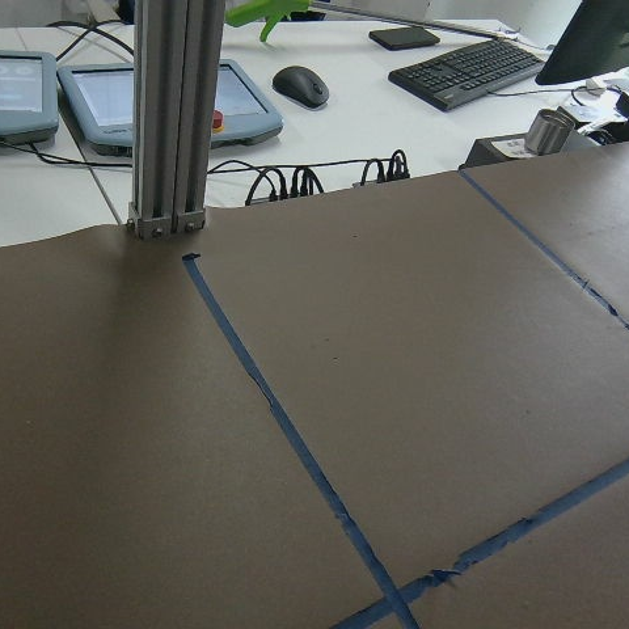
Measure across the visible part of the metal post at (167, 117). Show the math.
Real span ~ 6.3 cm
Endpoints: (135, 117), (211, 119)
Apparent span = sqrt((211 - 135)**2 + (119 - 117)**2) = 76 px
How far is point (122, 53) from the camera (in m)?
1.045
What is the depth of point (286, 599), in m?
0.376
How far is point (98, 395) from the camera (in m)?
0.452
